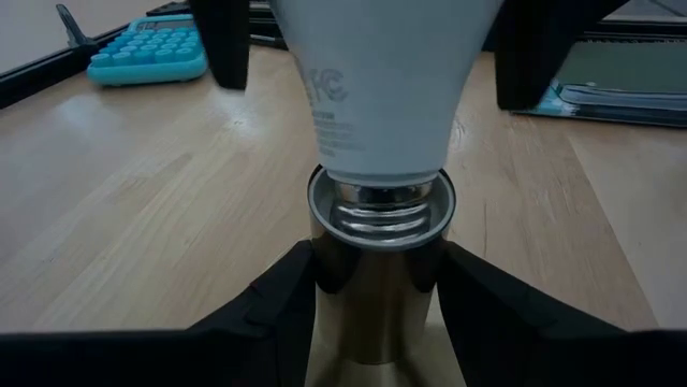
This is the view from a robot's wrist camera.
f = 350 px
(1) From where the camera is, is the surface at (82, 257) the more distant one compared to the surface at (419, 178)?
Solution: Yes
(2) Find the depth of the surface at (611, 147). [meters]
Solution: I'd say 0.242 meters.
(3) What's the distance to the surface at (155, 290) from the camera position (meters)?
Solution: About 0.162 meters from the camera.
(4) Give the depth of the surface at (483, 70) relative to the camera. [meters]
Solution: 0.355 meters or so.
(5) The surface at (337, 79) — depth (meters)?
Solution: I'd estimate 0.064 meters.
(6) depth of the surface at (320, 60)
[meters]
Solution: Roughly 0.063 meters.
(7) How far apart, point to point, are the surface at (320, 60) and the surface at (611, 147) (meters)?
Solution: Somewhere around 0.263 meters.
